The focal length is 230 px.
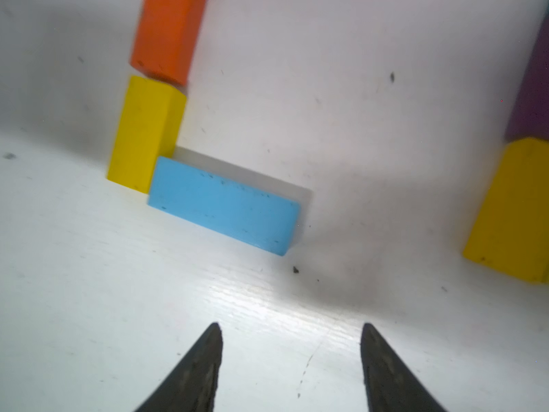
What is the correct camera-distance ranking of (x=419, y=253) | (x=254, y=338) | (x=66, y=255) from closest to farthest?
1. (x=419, y=253)
2. (x=254, y=338)
3. (x=66, y=255)

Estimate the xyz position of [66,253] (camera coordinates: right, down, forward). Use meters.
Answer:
(-0.143, 0.031, 0.167)

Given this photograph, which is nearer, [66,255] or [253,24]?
[253,24]

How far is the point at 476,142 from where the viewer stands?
11.6 cm

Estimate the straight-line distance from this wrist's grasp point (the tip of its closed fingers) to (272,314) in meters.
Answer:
0.049

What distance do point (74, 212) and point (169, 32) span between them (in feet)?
0.415

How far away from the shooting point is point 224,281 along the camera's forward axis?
147mm

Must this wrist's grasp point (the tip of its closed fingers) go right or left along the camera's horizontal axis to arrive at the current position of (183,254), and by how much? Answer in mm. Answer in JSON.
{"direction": "left", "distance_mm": 63}

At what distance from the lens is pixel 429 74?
4.68 inches

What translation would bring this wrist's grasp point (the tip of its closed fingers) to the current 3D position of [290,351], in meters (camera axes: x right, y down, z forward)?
(0.005, 0.033, 0.045)

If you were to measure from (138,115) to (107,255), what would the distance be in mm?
89

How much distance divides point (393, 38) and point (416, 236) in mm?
102

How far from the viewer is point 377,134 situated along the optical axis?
0.125 meters

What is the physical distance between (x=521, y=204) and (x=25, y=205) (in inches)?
11.84

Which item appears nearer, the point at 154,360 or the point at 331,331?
the point at 331,331

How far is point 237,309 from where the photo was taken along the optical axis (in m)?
0.146

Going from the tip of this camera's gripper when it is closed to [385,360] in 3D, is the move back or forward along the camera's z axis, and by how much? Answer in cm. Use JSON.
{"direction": "back", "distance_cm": 2.4}

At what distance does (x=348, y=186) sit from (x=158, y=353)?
0.158 metres

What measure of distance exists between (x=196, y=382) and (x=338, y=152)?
0.114 m

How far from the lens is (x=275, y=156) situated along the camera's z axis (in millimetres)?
135

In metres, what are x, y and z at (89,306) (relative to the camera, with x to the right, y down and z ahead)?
(-0.126, 0.064, 0.166)

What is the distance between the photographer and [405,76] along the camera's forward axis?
121mm

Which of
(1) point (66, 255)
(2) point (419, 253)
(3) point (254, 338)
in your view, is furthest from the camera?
(1) point (66, 255)

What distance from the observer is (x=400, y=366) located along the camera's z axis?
69 millimetres

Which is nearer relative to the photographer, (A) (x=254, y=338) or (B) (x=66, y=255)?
(A) (x=254, y=338)

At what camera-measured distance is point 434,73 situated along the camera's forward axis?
0.119 m

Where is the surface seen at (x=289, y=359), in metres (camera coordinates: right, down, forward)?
(0.009, 0.087, 0.141)
